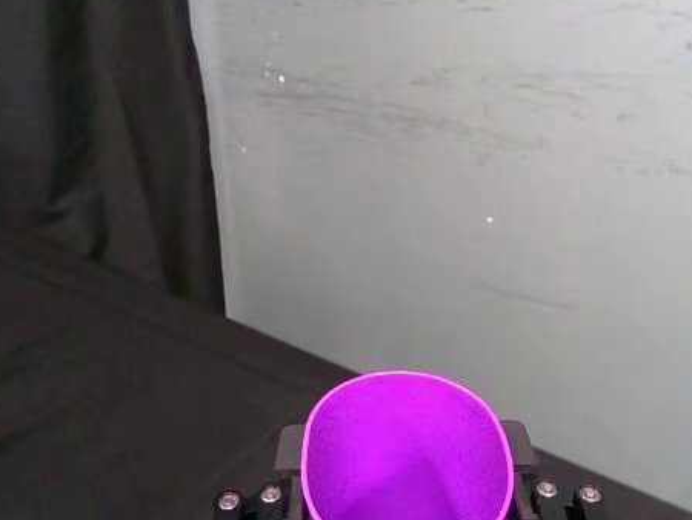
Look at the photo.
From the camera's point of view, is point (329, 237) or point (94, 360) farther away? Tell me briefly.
Looks like point (329, 237).
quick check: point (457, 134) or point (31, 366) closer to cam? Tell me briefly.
point (31, 366)
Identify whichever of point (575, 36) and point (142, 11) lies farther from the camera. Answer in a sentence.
It would be point (142, 11).
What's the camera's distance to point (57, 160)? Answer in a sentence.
Its depth is about 33.1 inches.
